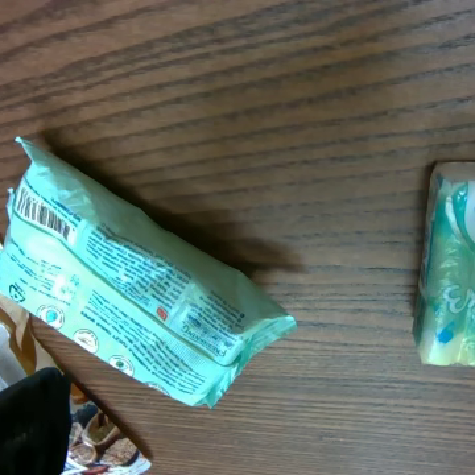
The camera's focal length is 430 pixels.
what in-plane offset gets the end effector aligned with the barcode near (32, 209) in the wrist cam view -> Left by 101 millimeters, then up by 13 millimeters.
